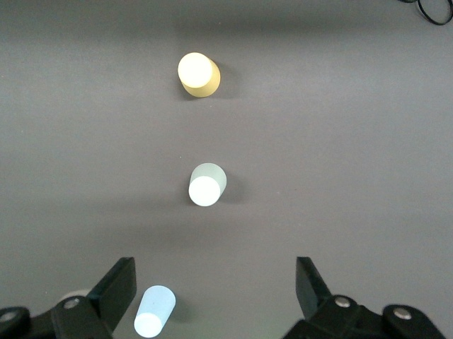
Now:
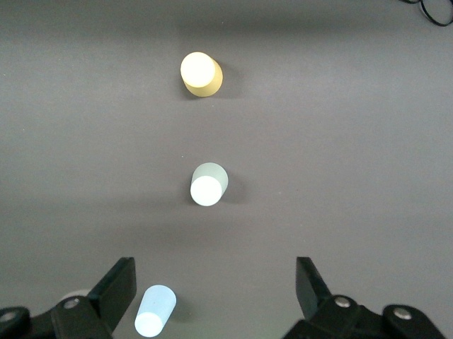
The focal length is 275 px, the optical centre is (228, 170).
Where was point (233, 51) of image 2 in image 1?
[230, 52]
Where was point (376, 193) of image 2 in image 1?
[375, 193]
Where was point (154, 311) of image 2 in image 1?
[154, 311]
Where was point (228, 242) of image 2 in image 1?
[227, 242]
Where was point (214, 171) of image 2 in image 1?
[213, 172]
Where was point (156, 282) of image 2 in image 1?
[155, 282]
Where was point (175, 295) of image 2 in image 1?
[175, 295]
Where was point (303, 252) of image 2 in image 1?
[302, 252]
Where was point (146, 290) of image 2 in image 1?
[146, 291]
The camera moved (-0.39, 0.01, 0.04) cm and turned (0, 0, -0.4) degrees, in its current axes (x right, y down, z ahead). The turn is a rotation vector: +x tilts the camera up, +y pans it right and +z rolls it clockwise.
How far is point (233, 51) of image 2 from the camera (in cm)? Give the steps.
In image 1: (230, 52)
Lens distortion: small
With the camera's turn undone = (230, 52) rotated by (0, 0, 0.4) degrees = (231, 52)
Disparity in x = 231 - 233 = -2 px, too small to triangulate
Estimated depth ≈ 52.6 cm
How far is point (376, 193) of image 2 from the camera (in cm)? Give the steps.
In image 1: (375, 193)
Lens distortion: small
With the camera's turn undone = (375, 193) rotated by (0, 0, 0.4) degrees = (375, 194)
Disparity in x = 375 - 376 = -1 px, too small to triangulate
Estimated depth ≈ 57.2 cm
